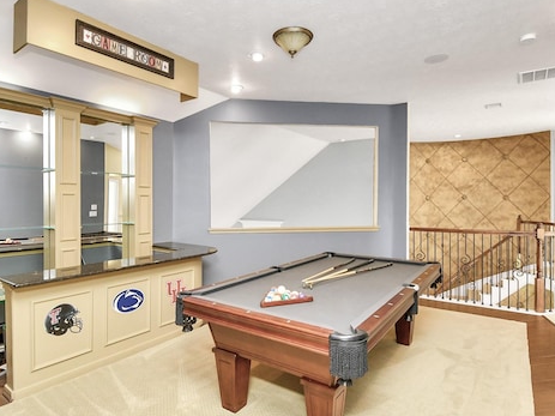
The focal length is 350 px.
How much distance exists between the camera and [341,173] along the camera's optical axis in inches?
294

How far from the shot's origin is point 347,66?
138 inches

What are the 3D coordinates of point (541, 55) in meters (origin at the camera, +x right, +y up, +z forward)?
(2.38, 1.37, 3.26)

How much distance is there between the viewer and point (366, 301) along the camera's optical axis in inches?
85.5

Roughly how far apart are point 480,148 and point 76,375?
7728mm

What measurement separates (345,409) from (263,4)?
8.92 ft

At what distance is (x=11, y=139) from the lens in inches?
136

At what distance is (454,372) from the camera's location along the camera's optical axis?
2.76m

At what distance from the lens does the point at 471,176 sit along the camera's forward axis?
7375 millimetres

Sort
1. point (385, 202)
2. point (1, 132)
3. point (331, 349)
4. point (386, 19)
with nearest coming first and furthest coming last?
point (331, 349) < point (386, 19) < point (1, 132) < point (385, 202)

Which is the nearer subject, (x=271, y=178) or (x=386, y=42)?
(x=386, y=42)

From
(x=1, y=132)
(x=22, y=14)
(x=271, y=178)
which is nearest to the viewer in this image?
(x=22, y=14)

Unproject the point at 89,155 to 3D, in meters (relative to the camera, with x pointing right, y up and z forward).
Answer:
(-1.98, 0.55, 3.69)

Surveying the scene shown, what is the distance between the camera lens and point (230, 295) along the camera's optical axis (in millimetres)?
2261

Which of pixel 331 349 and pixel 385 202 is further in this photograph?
pixel 385 202

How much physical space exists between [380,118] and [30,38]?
13.1 feet

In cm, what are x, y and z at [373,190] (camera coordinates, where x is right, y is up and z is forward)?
(133, 25, 495)

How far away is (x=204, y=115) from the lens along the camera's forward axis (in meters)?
4.45

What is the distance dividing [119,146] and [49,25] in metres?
1.71

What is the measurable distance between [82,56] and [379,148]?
3.71 m

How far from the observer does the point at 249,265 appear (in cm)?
460

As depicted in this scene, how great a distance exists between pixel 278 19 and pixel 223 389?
2.57 meters

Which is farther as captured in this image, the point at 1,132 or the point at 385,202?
the point at 385,202
